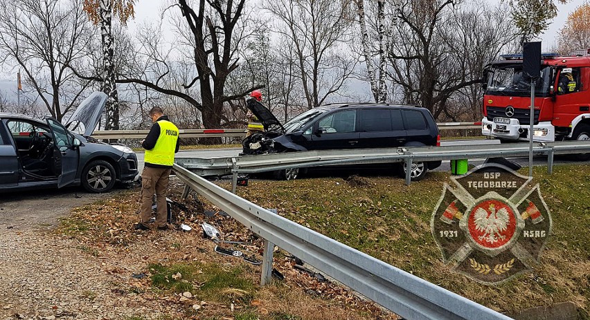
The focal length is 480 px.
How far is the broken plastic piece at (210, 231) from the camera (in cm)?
724.2
